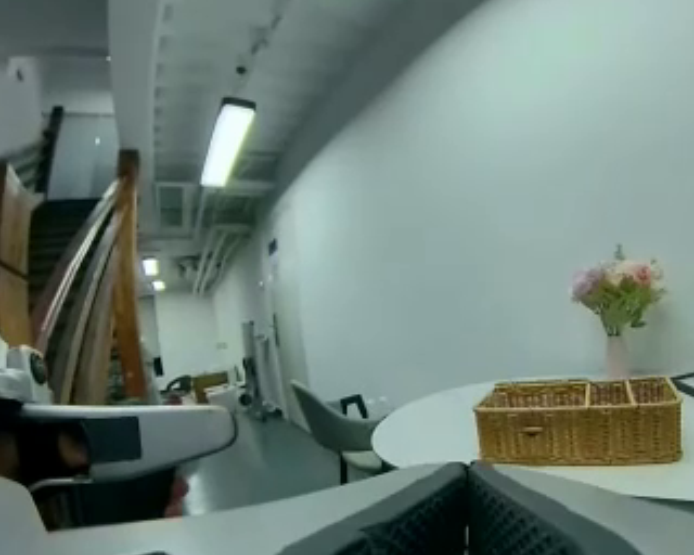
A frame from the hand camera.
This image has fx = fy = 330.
Is pixel (452,261) set back farther from the camera than the wicker box at (577,419)?
1) Yes 2) No
1

Determine whether pixel (543,63) is positioned farther from the camera than pixel (191,213).
1) No 2) Yes
1

how far past pixel (543,545) is pixel (217,204), depth-wise
1) 237 cm 2) 399 cm
2

How far is pixel (404,399) from me, looking through this camera?
1) 162 cm 2) 75 cm 3) 352 cm
1

